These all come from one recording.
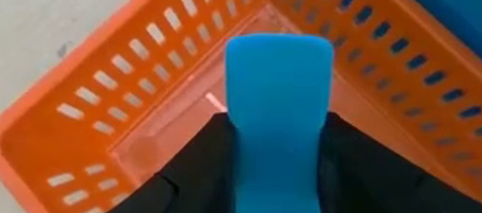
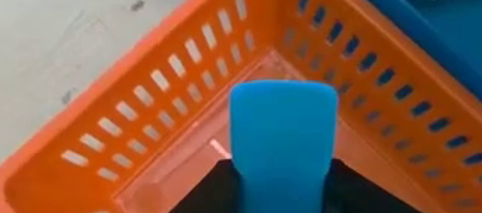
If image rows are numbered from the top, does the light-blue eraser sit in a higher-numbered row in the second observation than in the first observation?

yes

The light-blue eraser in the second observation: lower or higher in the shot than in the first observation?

lower

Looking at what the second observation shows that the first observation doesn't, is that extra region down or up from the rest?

up

